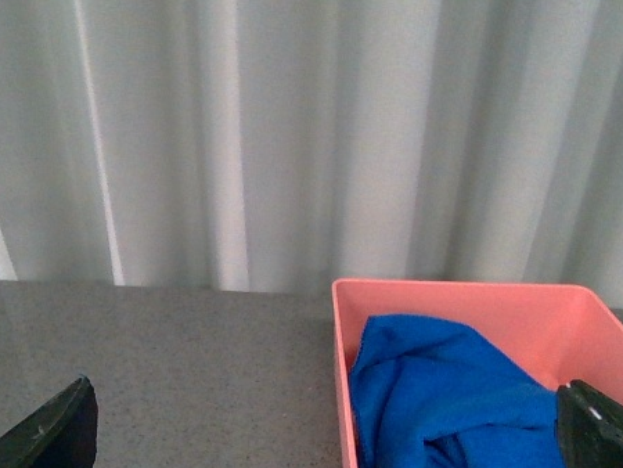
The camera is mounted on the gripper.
[INFO] 3D dist the spot at [504, 348] to the spot at [270, 454] (millimetres): 257
[INFO] the spot at [359, 0] vs the spot at [270, 454] depth delta (millimetres): 112
[INFO] the spot at [504, 348] depth from viewpoint (millimetres): 551
[INFO] more distant of the spot at [334, 247] / the spot at [537, 86]: spot at [334, 247]
